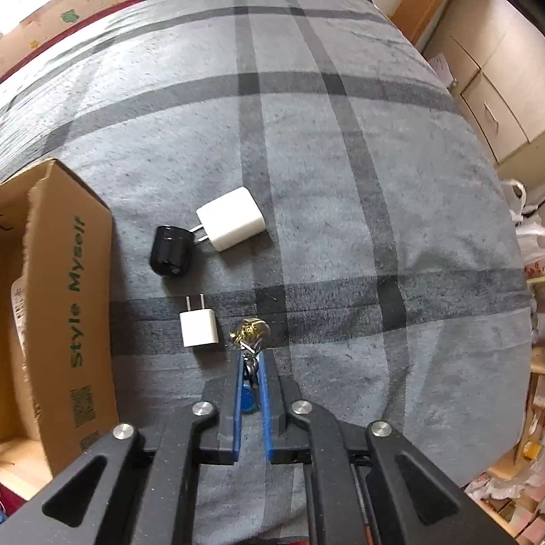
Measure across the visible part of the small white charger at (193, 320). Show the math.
Actual size ≈ 3.1 cm
Edges: (179, 323), (215, 318)
Size in the image = √((215 − 179)² + (323 − 318)²) = 36 px
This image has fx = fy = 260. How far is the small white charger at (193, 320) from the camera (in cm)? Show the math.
Distance = focal length × actual size / size in the image = 260 × 3.1 / 36 = 22.4 cm
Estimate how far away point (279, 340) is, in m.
0.222
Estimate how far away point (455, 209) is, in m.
0.221
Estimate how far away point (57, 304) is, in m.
0.158
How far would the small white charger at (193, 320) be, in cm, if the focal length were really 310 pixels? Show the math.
Distance = focal length × actual size / size in the image = 310 × 3.1 / 36 = 26.7 cm
